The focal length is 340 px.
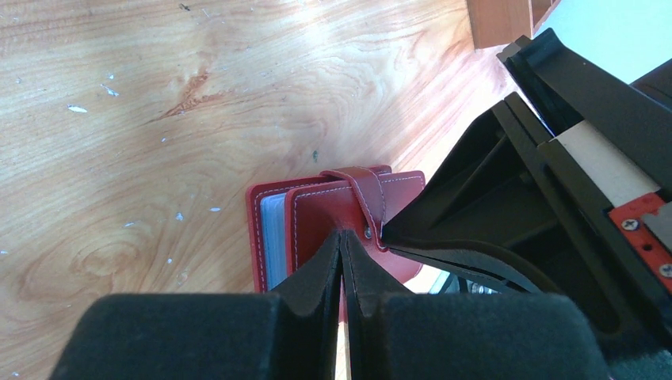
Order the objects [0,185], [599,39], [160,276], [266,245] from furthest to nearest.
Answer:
[599,39] → [266,245] → [160,276] → [0,185]

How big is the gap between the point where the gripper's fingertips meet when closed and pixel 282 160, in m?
0.044

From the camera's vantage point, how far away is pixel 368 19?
200 millimetres

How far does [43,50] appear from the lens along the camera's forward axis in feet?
0.308

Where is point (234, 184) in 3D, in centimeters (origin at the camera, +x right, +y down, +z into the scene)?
(-4.4, -0.4, 14.1)

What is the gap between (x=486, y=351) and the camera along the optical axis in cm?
3.1

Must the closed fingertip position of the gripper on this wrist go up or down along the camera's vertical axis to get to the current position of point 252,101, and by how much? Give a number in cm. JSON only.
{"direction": "up", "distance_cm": 5.7}

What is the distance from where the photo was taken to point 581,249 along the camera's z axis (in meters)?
0.072

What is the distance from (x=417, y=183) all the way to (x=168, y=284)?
131 mm

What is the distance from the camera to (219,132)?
13.4cm

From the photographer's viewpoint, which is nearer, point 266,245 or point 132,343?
point 132,343

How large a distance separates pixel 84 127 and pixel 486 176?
0.132 meters

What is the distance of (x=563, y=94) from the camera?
9.0cm

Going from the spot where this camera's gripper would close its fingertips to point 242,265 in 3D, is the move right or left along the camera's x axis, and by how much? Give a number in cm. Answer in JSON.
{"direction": "left", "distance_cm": 4.2}

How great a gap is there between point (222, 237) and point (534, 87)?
126 mm

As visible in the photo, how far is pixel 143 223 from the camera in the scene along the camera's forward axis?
0.115 meters

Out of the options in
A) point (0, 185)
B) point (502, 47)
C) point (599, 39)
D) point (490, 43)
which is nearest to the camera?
point (0, 185)

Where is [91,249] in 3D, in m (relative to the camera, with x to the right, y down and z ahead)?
(-0.078, 0.017, 0.105)

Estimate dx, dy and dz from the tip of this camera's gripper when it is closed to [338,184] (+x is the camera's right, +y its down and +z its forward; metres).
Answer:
(-0.001, -0.022, 0.002)

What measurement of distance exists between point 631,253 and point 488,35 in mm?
309

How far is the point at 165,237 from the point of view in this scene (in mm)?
121

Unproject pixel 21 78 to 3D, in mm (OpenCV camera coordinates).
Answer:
(-86, -31, 91)

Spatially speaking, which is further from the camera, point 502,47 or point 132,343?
point 502,47

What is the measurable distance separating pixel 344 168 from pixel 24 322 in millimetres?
129

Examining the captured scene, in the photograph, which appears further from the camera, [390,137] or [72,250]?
[390,137]

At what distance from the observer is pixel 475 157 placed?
0.466ft

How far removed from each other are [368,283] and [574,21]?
0.581 meters
